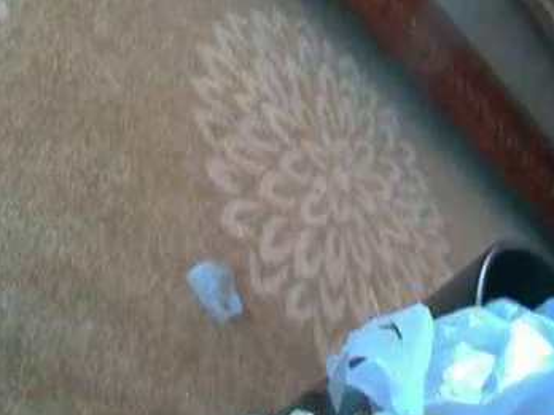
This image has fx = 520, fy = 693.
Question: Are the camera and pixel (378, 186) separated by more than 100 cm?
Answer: No

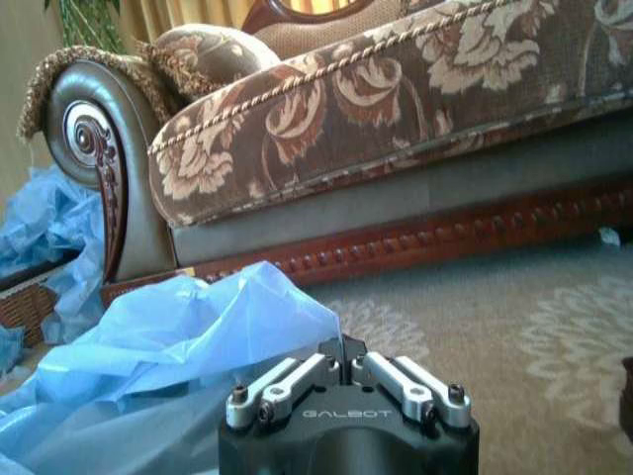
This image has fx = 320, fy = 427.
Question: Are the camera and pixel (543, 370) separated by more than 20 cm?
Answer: Yes

